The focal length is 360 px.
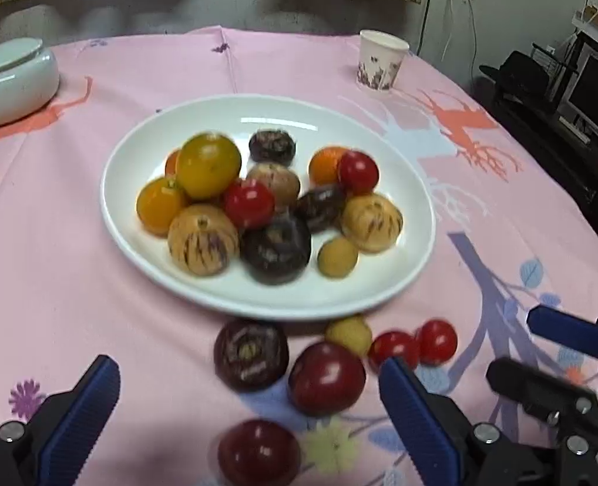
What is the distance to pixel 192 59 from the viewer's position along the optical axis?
0.462m

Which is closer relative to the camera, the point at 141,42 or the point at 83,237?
the point at 83,237

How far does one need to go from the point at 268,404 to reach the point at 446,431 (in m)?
0.127

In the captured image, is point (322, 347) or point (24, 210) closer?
point (322, 347)

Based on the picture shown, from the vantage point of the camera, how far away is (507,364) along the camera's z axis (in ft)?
0.421

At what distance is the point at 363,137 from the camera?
0.341m

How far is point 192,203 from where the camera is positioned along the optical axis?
0.221 meters

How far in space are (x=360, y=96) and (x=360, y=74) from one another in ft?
0.155

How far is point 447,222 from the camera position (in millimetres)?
320

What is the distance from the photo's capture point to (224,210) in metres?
0.218

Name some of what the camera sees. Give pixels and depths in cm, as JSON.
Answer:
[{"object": "dark red plum", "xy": [258, 455], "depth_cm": 13.9}, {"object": "paper cup", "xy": [382, 61], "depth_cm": 44.8}, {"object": "lidded jar", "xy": [10, 83], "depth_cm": 28.4}]

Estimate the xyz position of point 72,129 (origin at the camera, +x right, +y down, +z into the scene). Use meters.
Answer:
(-0.233, -0.124, 0.312)

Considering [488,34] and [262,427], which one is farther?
[488,34]

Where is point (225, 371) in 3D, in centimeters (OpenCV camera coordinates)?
(-3.8, 6.8, 18.0)

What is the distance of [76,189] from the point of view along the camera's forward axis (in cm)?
25.8

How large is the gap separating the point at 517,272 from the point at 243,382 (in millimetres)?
268

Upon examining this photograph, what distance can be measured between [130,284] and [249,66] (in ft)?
1.240

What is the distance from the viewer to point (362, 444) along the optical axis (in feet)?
0.581
